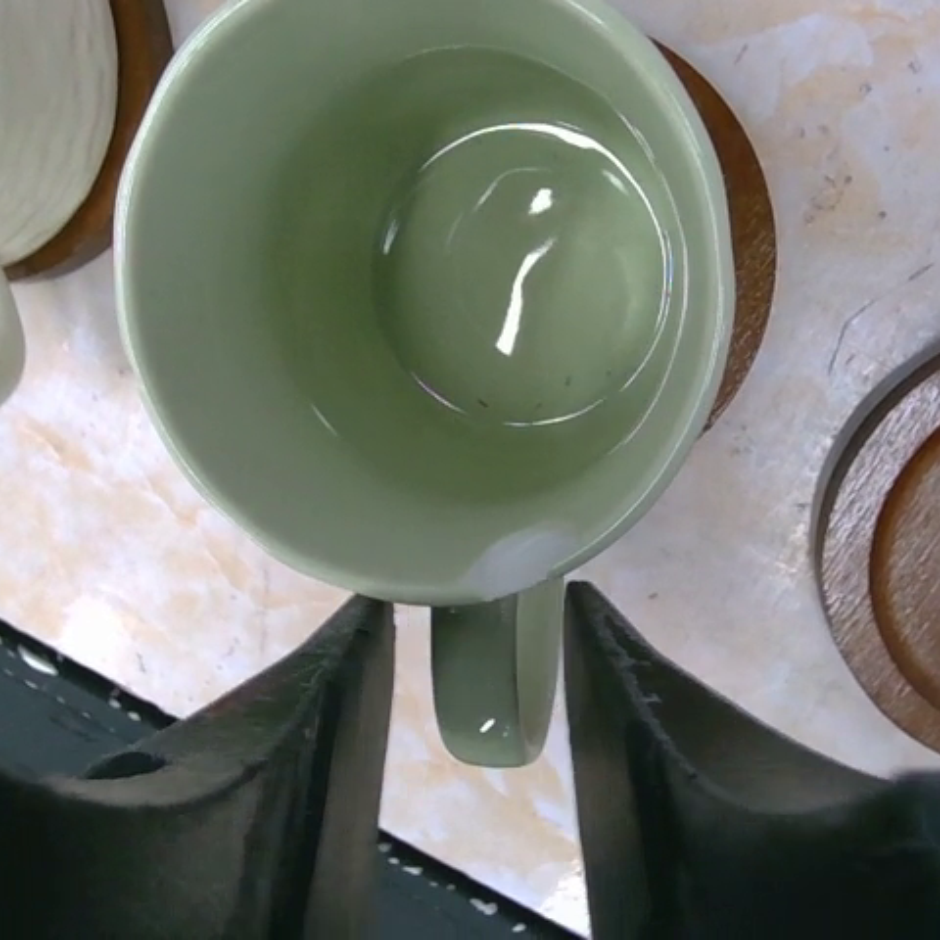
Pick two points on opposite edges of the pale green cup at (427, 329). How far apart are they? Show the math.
Real size ≈ 8.5 cm
Opposite edges: (123, 176), (683, 458)
Size in pixels = √((683 - 123)² + (458 - 176)²) = 627 px
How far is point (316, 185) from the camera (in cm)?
14.9
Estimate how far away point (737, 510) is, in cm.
20.7
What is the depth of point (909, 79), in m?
0.177
